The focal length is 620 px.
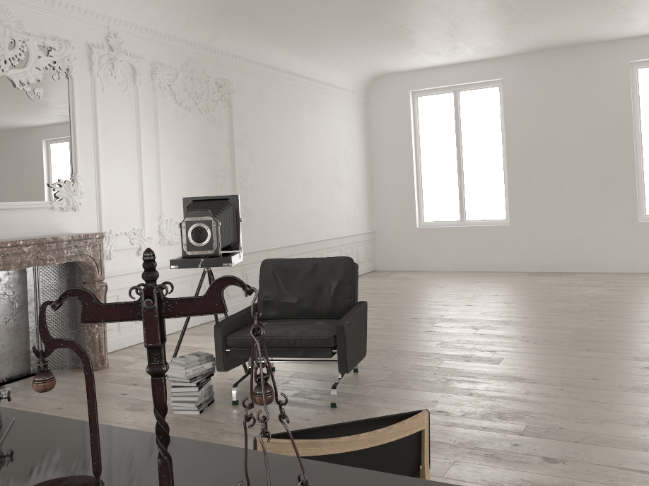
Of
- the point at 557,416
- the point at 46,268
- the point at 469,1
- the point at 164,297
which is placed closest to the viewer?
the point at 164,297

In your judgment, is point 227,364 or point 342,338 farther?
point 227,364

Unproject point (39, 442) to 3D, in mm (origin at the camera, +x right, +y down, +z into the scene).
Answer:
(-688, 479, 1552)

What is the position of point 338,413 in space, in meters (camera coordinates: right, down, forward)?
(0.10, 1.14, 4.30)

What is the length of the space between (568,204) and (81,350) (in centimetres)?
1063

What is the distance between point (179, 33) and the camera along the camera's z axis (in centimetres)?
730

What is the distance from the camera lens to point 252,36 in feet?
27.4

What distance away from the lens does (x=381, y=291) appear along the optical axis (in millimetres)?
9621

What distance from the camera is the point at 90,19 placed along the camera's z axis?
6153 millimetres

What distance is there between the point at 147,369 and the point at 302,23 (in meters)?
7.78

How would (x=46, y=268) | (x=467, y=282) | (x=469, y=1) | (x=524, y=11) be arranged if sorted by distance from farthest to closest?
(x=467, y=282) > (x=524, y=11) > (x=469, y=1) > (x=46, y=268)

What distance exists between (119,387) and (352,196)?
7006mm

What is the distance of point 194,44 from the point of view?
24.7 ft

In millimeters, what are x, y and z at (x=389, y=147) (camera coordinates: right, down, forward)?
(1274, -1851, 12058)

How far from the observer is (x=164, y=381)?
1.07 meters

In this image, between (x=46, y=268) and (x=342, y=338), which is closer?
(x=342, y=338)

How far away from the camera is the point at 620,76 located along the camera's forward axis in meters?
10.1

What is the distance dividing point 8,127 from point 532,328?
5385 millimetres

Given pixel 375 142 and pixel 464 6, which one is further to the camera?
pixel 375 142

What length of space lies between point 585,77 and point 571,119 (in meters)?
0.73

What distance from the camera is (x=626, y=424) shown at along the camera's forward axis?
3.84m

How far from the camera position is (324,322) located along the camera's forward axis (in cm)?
475

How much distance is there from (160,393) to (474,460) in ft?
9.08
